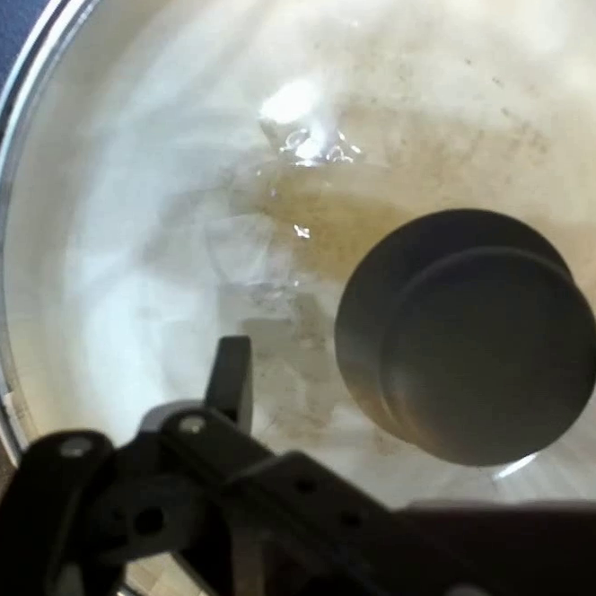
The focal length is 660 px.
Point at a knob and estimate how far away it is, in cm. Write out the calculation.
Pixel: (488, 355)
Edge pixels: (399, 227), (530, 454)
Span in the image = √((530 − 399)² + (454 − 227)²) = 262 px
Physical span ≈ 6.2 cm
Distance from the camera = focal length × physical span / span in the image = 660 × 6.2 / 262 = 15.6 cm
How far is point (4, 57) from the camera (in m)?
0.240
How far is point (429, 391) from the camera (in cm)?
14.9
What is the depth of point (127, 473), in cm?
11.0
